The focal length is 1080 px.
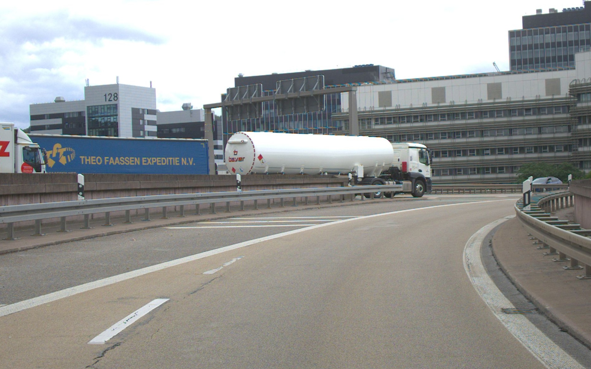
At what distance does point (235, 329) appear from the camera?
10.2 m

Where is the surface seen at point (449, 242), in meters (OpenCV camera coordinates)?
(3.27, 1.22, 22.94)

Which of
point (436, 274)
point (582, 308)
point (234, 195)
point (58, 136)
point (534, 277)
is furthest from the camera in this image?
point (58, 136)

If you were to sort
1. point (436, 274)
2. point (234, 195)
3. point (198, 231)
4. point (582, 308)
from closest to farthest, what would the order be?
1. point (582, 308)
2. point (436, 274)
3. point (198, 231)
4. point (234, 195)

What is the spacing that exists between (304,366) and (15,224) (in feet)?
41.0

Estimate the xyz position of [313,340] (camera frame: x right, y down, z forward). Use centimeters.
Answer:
(16, 139, 969)

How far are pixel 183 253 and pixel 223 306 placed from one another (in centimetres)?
707

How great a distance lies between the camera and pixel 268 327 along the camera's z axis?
34.3ft

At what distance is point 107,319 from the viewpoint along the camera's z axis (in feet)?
35.4

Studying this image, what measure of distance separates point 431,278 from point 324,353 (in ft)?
21.5

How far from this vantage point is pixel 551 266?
16098 millimetres

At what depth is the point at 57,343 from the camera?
30.5ft

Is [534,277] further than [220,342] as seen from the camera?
Yes

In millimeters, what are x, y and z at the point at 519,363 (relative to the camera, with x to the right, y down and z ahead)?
(1787, 1419, 8608)

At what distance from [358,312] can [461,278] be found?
4.03 m

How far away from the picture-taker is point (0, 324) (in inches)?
403

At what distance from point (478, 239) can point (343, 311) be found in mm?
12889

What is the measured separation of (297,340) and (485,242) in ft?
45.6

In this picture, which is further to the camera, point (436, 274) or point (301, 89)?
point (301, 89)

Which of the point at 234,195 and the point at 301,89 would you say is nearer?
the point at 234,195

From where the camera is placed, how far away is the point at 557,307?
11582mm

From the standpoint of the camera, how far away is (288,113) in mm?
76046

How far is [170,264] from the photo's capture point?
16.7m
